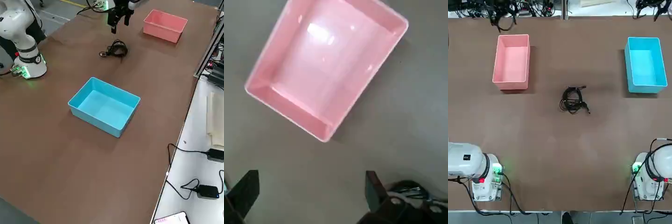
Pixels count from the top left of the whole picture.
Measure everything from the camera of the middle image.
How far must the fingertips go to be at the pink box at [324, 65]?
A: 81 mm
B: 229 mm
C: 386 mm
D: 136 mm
C
